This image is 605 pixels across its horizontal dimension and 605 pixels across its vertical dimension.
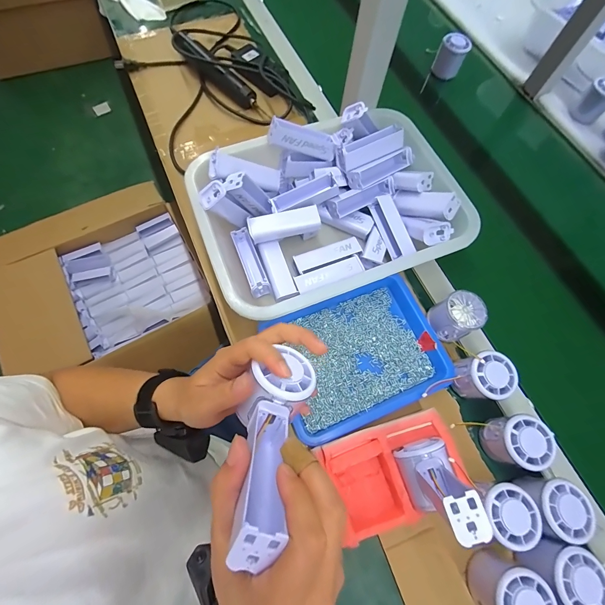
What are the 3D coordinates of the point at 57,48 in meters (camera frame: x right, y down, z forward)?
(-1.185, -1.229, 1.518)

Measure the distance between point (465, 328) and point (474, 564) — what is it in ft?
0.85

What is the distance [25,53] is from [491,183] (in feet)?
6.96

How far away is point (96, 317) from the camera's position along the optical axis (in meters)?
0.83

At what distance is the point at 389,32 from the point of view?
402 millimetres

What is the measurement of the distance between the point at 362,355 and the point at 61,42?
82.77 inches

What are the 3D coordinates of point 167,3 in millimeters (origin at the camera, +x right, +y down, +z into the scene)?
(-295, -654, 688)

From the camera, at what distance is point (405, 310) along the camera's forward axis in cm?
45.9

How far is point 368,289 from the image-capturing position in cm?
46.6

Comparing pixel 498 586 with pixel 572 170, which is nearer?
pixel 498 586

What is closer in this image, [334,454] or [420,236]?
[334,454]

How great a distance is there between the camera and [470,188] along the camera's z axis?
841mm

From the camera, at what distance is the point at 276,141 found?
0.45 meters

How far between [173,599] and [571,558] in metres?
0.37

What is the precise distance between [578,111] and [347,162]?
1.731 ft

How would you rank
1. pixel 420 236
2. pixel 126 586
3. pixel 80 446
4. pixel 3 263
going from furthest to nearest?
pixel 3 263, pixel 420 236, pixel 80 446, pixel 126 586

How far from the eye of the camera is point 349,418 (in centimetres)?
38.9

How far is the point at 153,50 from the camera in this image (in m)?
0.65

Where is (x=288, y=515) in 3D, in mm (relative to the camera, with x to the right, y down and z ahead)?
(-8, 113, 167)

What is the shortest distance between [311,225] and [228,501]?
0.35m

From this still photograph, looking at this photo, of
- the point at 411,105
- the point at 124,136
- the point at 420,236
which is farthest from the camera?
the point at 124,136

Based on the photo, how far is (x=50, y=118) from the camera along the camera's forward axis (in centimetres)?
165.8

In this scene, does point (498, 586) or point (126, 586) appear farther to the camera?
point (498, 586)
